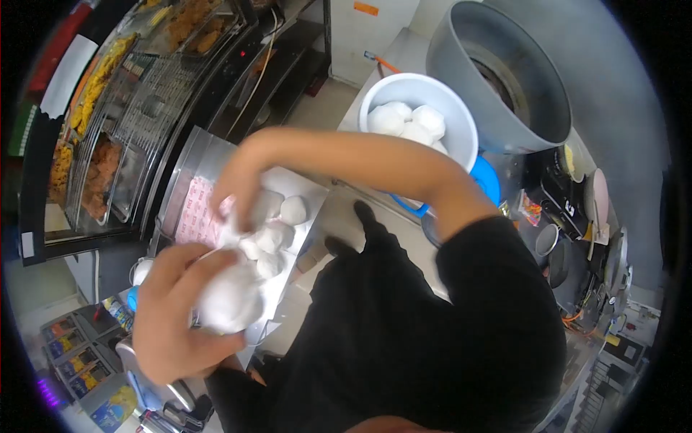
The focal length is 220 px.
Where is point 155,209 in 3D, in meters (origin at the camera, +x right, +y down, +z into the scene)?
(-0.639, -0.037, 0.573)

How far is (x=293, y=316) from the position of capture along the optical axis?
1.095 m

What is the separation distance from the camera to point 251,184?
245 millimetres

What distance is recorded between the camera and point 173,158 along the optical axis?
57.1 centimetres

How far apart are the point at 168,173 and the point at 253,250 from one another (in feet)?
1.344

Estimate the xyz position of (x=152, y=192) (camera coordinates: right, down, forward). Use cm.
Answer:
(-62.2, -9.4, 54.2)

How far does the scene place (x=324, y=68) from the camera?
1.387 meters

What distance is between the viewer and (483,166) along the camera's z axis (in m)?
0.613

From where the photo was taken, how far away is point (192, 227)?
0.681 metres

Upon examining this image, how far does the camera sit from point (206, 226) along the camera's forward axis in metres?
0.674

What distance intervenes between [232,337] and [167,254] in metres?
0.097

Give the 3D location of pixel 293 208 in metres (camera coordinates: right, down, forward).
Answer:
(-0.133, -0.034, 0.648)

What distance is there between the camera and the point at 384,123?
40.1 centimetres

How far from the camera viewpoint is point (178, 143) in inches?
22.37
